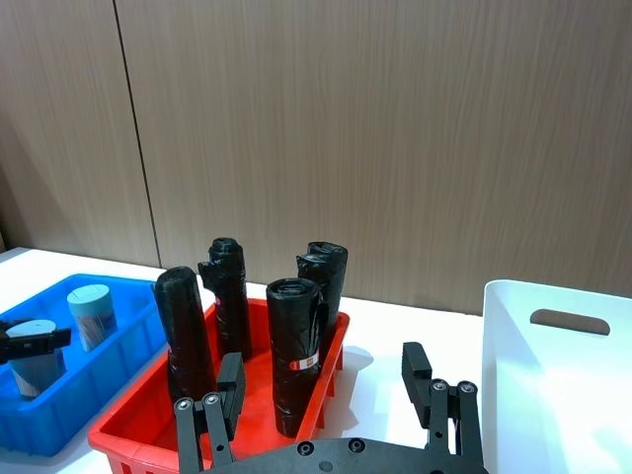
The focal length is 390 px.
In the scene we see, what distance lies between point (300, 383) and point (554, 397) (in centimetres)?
29.8

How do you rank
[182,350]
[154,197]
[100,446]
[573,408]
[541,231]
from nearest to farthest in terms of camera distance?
[100,446], [182,350], [573,408], [541,231], [154,197]

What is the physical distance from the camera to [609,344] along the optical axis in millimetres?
434

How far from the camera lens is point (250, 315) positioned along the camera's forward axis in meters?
0.515

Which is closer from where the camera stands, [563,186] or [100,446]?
[100,446]

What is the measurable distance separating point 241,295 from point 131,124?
40.2 centimetres

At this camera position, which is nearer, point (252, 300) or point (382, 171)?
point (252, 300)

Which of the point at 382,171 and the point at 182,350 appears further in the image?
the point at 382,171

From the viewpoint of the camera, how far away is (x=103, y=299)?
19.61 inches

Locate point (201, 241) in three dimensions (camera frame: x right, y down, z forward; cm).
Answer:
(-20.6, 0.7, 71.3)

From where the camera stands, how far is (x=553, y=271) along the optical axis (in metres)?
0.546

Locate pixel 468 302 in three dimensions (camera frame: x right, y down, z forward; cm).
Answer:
(23.9, 10.1, 60.2)

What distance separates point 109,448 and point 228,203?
427 mm

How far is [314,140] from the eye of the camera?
0.583 metres

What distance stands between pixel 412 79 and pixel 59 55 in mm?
594

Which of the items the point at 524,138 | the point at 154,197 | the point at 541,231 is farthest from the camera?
the point at 154,197

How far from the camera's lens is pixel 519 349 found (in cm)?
47.4

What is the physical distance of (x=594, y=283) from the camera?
0.535 meters

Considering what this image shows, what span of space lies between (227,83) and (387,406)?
0.502 meters

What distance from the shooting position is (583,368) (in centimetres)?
44.9

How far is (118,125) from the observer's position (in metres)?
0.677

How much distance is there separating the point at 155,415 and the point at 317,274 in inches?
8.55

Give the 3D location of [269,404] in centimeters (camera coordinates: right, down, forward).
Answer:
(-5.1, 18.8, 43.7)
